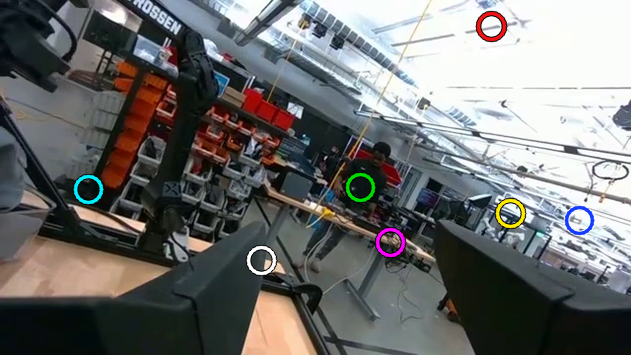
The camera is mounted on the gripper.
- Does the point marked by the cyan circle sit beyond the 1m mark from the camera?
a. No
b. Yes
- b
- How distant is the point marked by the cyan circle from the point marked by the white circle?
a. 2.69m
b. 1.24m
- a
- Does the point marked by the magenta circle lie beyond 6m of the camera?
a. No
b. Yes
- a
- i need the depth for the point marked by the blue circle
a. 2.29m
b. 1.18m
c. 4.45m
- c
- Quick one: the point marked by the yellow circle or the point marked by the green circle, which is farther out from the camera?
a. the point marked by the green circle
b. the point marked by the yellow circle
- b
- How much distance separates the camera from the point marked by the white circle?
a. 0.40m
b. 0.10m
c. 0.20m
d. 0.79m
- b
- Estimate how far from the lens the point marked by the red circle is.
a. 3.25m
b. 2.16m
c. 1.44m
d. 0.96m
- a
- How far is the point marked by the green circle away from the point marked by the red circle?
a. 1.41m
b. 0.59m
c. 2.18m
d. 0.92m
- c
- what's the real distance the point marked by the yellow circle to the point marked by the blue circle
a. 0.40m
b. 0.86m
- b
